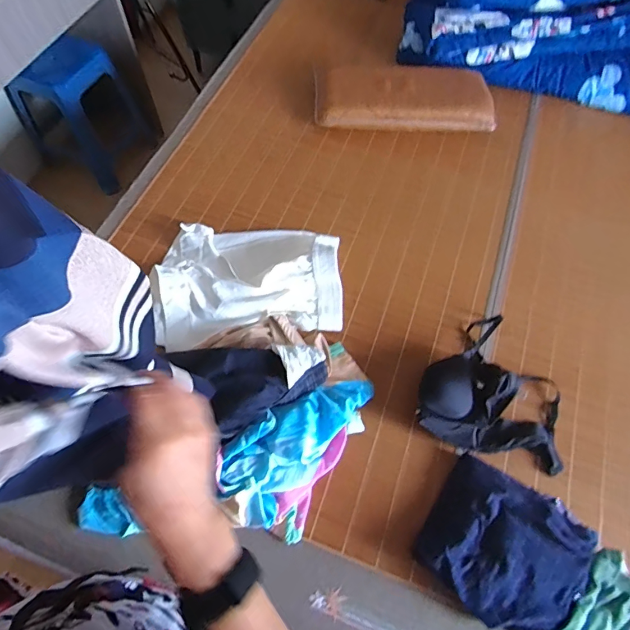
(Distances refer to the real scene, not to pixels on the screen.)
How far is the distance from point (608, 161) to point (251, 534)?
1.329 m

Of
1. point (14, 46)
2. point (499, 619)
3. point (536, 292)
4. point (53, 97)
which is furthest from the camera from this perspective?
point (53, 97)

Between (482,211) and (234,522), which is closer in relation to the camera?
(234,522)

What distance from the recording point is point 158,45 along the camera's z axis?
1.897 m

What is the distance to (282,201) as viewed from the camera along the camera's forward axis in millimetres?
1069

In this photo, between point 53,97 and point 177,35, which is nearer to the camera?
point 53,97

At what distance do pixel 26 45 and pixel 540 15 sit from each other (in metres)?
1.405

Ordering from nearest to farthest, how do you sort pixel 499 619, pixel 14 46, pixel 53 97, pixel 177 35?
pixel 499 619
pixel 14 46
pixel 53 97
pixel 177 35

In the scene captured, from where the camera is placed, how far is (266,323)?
0.884 meters

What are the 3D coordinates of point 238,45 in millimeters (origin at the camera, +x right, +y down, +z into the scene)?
(-235, -827, 1315)

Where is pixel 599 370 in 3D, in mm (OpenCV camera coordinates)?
(596, 116, 896)

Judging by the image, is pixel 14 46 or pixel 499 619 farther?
pixel 14 46

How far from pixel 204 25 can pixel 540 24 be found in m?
1.391

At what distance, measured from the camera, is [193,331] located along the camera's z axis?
2.908 feet

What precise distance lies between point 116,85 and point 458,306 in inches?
55.36

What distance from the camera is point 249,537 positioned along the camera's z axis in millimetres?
732

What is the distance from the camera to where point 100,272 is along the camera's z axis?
33.1 cm

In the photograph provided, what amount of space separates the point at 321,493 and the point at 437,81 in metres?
1.109

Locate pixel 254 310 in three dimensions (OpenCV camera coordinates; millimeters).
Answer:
(-126, -10, 891)

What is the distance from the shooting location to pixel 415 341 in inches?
35.68

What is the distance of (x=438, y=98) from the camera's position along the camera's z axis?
1.169 meters

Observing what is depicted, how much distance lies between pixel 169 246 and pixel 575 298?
939 mm

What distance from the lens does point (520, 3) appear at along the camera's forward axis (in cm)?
118.9
